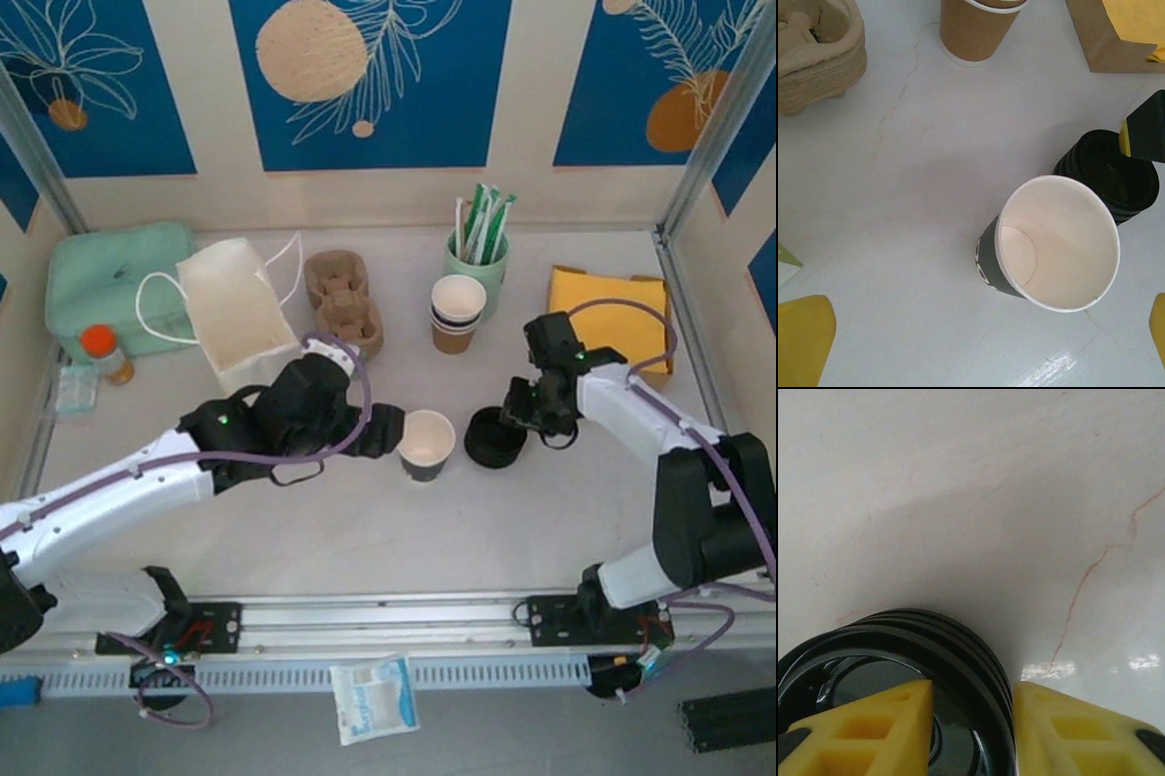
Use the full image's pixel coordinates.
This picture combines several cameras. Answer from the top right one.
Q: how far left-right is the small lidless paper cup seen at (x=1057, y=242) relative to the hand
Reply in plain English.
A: Measured left/right from the fingertips, the small lidless paper cup seen at (x=1057, y=242) sits 5.8 cm to the right.
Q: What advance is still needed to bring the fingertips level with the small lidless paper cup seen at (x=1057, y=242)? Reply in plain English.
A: The approach depth from the fingertips to the small lidless paper cup seen at (x=1057, y=242) is about 15.7 cm.
